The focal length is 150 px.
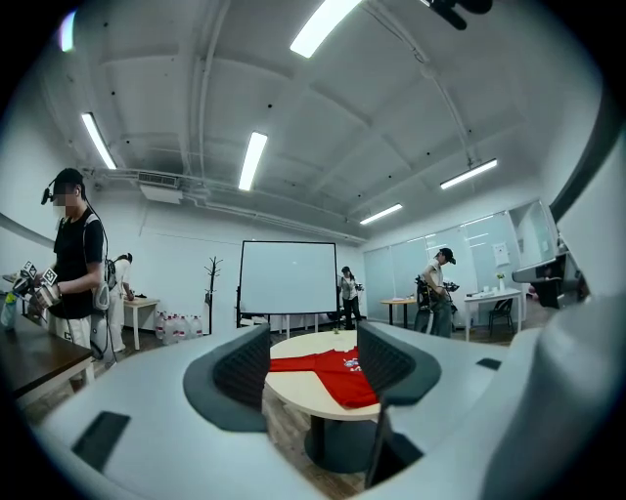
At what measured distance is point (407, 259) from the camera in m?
3.786

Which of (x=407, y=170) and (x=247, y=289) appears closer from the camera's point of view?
(x=247, y=289)

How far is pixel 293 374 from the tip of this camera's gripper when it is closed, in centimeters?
66.1

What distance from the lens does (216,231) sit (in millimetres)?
3071

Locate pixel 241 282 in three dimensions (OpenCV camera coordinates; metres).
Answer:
(-0.862, 0.372, 1.639)

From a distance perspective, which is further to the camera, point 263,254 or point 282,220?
point 282,220

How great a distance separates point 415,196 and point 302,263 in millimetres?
4054

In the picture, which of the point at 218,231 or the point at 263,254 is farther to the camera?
the point at 218,231

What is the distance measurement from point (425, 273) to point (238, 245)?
11.892ft

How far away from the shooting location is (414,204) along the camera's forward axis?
3721 mm

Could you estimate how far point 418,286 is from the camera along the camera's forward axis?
5.537 feet

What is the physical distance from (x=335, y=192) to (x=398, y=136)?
2213 millimetres

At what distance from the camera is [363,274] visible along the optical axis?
5.094 m

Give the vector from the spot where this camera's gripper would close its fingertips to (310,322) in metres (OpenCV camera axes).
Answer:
(-0.083, 1.891, 3.674)

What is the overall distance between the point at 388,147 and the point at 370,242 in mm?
3221

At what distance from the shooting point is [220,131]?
6.130 ft

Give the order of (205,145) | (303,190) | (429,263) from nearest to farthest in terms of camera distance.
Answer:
(429,263) → (205,145) → (303,190)

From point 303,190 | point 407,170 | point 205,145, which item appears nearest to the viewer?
point 205,145

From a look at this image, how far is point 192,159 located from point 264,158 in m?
1.535

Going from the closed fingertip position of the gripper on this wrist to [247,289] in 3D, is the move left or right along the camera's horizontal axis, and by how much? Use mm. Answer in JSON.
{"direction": "left", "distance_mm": 782}

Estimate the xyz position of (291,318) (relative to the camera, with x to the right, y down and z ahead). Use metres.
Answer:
(-0.548, 1.735, 3.577)

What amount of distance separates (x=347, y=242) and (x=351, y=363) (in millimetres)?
4772

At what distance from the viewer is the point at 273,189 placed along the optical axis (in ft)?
12.432

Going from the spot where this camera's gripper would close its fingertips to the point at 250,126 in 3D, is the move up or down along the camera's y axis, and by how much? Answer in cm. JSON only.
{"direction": "up", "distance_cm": 217.5}

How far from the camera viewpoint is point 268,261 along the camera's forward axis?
175.4cm

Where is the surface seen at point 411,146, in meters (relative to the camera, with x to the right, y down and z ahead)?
(2.021, -2.169, 2.325)

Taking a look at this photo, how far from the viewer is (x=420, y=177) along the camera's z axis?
9.642 feet
